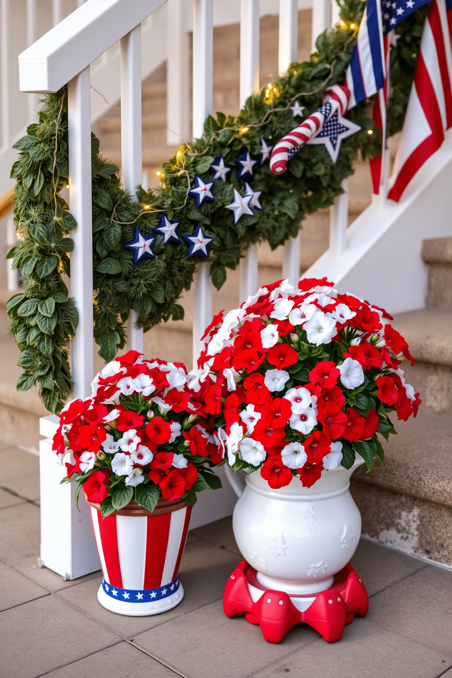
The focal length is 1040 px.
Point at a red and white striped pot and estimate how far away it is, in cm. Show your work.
Location: (141, 557)
Edge pixels: (133, 615), (158, 500)
Span in pixels = sqrt((158 - 133)**2 + (615 - 500)**2) = 118 px
Real span ~ 22.3 cm
Distance = focal length * real span / span in pixels = 1040 * 22.3 / 118 = 196.5 cm
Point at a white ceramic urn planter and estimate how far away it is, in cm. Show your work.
Location: (297, 531)
Edge pixels: (242, 554), (356, 505)
Span in pixels = sqrt((356 - 242)**2 + (554 - 505)**2) = 124 px
Real span ~ 22.8 cm
Distance = focal length * real span / span in pixels = 1040 * 22.8 / 124 = 191.2 cm
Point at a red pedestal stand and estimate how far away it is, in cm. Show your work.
Location: (286, 611)
Edge pixels: (223, 601), (368, 607)
Span in pixels = sqrt((368 - 223)**2 + (607 - 601)**2) = 145 px
Real span ~ 26.6 cm
Distance = focal length * real span / span in pixels = 1040 * 26.6 / 145 = 190.8 cm
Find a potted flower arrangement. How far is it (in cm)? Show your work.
Location: (302, 436)
Edge pixels: (278, 639), (313, 279)
Span in pixels = sqrt((313 - 278)**2 + (639 - 279)**2) = 362 px
Real span ~ 65.8 cm
Distance = focal length * real span / span in pixels = 1040 * 65.8 / 362 = 189.0 cm
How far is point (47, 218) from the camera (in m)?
2.011
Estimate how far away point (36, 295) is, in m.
2.049
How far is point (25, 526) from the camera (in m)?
2.357
